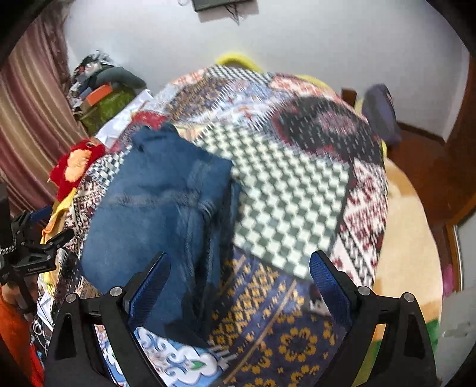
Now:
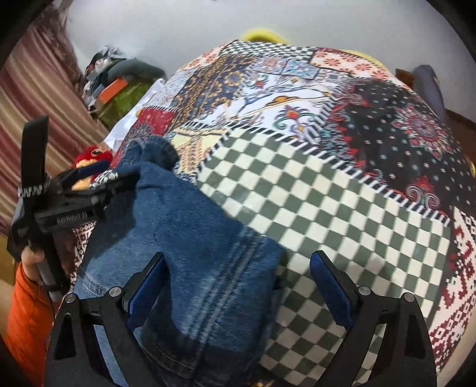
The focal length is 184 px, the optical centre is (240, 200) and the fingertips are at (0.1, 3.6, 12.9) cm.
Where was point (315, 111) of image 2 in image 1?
[262, 115]
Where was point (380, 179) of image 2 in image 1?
[296, 145]
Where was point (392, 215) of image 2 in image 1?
[304, 162]
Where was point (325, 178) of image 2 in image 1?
[263, 144]
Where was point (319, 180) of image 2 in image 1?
[260, 145]
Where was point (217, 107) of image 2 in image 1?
[203, 113]
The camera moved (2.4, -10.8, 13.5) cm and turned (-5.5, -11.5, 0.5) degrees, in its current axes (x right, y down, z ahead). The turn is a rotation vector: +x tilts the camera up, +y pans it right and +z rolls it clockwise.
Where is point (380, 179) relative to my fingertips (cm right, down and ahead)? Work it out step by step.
Same point in image 1: (296, 145)
Lens distortion: large, but it has little effect on this depth
With the camera's turn undone = (296, 145) rotated by (5.5, 11.5, -0.5) degrees = (342, 118)
Parallax in y = 118 - 179 = -61 px
Pixels from centre = 118 - 200 = -82 px
Depth = (focal length × move down - pixels from centre × move ahead) / parallax = (184 × (-10.8) - (-82) × 13.5) / (-61) = (-1987.2 - (-1107)) / (-61) = -880.2 / (-61) = 14.4 cm
Right of the camera ≈ 14.2 cm
Down from the camera ≈ -2.2 cm
From the fingertips = (right, down, depth) - fingertips = (14.2, -2.2, 14.4) - (0.1, 3.6, 12.9) = (14.1, -5.8, 1.5) cm
Is that point where the fingertips would close? no
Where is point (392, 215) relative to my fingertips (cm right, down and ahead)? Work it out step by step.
Same point in image 1: (304, 162)
Lens distortion: too large to triangulate
Depth by eye ≈ 12.2 cm
Right of the camera ≈ 13.8 cm
Down from the camera ≈ 1.3 cm
From the fingertips = (right, down, depth) - fingertips = (13.8, 1.3, 12.2) - (0.1, 3.6, 12.9) = (13.7, -2.3, -0.7) cm
Is that point where the fingertips would close? no
